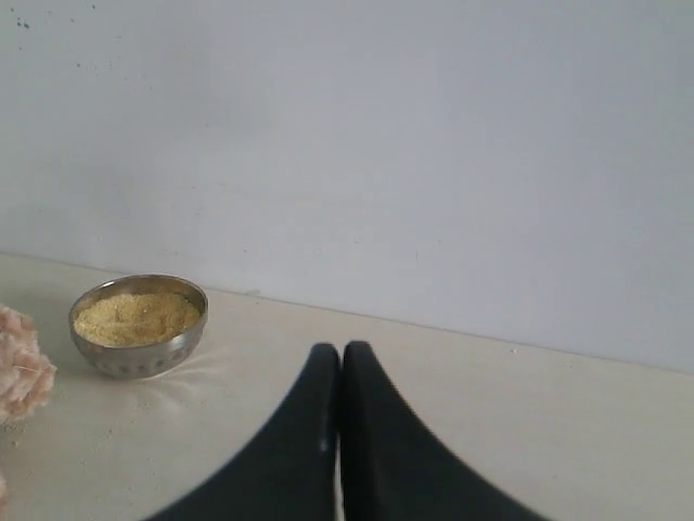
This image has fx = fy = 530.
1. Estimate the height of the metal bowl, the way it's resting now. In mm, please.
~63 millimetres
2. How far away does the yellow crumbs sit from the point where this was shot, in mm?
~592 millimetres
